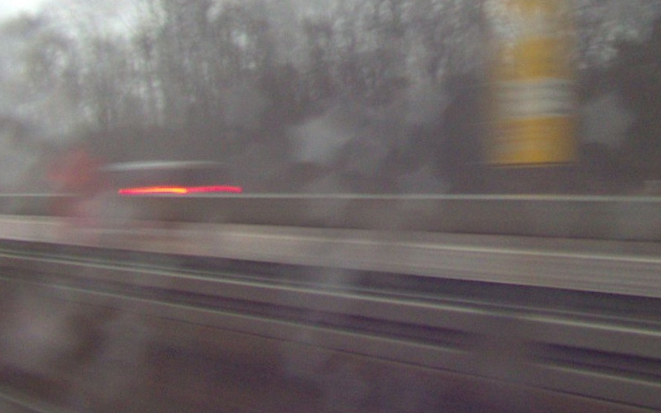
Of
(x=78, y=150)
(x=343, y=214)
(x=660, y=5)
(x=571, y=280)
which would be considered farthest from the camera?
(x=78, y=150)

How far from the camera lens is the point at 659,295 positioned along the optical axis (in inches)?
145

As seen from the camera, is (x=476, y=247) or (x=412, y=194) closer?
(x=476, y=247)

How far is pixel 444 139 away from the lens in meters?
4.01

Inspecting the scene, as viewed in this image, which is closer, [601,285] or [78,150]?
[601,285]

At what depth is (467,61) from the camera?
2009 cm

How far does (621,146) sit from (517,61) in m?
17.1

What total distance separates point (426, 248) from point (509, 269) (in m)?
0.53

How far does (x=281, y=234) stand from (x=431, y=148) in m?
1.20

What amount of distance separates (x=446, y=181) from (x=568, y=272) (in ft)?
2.59

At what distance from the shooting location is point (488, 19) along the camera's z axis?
65.0 feet

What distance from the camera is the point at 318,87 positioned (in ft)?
191

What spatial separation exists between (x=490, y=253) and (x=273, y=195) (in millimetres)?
1865

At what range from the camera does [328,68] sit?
5311cm

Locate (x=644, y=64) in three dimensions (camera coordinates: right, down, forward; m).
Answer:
(15.40, -6.77, 37.30)

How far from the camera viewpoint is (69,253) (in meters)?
8.02

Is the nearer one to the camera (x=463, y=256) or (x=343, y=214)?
(x=463, y=256)

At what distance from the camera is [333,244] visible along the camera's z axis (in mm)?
4469

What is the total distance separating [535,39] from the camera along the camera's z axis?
67.4 ft

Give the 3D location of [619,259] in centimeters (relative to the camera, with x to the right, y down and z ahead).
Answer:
(127, 22, 338)

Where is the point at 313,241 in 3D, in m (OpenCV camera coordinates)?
(-0.09, 0.20, 4.59)

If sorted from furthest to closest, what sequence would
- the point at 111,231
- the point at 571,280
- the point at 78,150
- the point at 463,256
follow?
1. the point at 78,150
2. the point at 111,231
3. the point at 463,256
4. the point at 571,280

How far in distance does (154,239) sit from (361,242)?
2.15 metres
